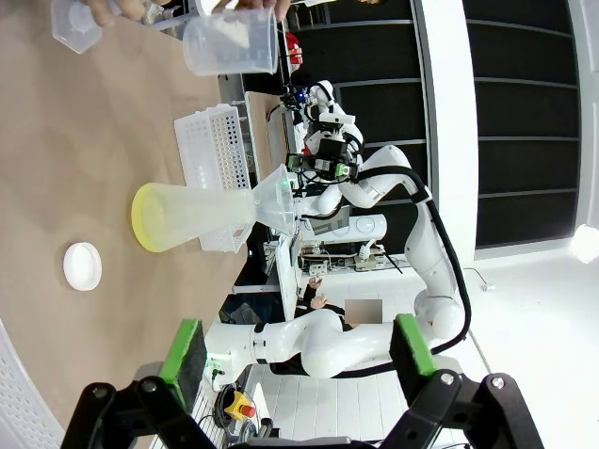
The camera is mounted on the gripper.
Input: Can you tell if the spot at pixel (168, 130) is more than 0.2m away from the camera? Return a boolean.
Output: true
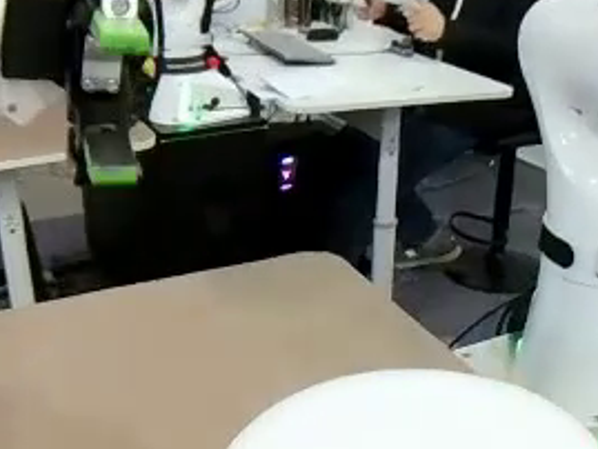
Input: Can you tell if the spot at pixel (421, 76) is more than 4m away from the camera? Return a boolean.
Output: false
